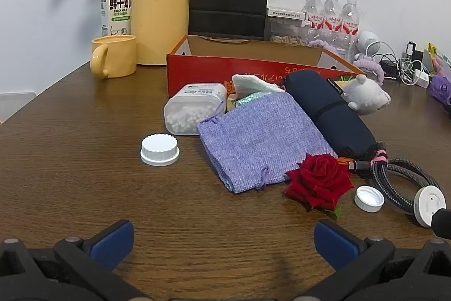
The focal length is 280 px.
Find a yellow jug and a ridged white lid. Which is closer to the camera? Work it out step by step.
Yellow jug: pixel (160, 1), depth ≈ 54.1 cm
Ridged white lid: pixel (160, 150), depth ≈ 27.4 cm
Depths: 27.4 < 54.1
Answer: ridged white lid
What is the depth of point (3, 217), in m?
0.188
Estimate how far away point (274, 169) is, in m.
0.267
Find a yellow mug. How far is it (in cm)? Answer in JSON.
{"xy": [114, 56], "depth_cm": 50.3}
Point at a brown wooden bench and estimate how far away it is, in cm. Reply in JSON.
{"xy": [37, 164], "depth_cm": 25.9}
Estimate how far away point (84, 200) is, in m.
0.224
